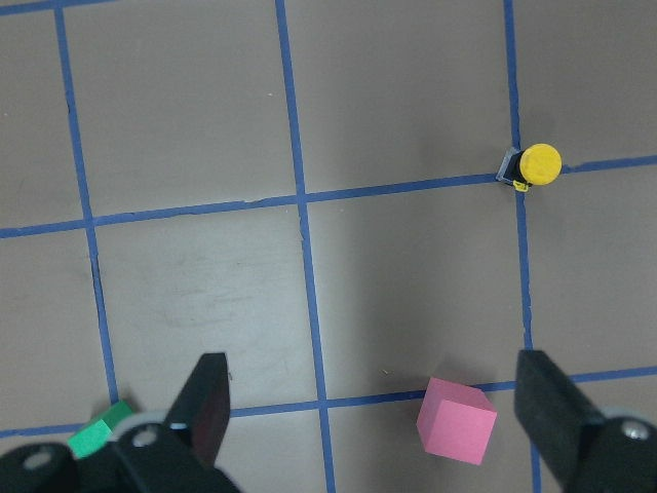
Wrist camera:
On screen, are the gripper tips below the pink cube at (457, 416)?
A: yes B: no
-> B: no
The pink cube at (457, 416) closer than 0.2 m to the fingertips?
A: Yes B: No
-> B: No
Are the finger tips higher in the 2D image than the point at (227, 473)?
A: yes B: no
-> A: yes
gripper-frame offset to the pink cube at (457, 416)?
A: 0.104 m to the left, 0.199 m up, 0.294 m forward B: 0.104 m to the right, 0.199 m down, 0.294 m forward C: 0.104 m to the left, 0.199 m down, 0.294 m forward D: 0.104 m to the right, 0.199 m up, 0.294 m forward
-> B: 0.104 m to the right, 0.199 m down, 0.294 m forward
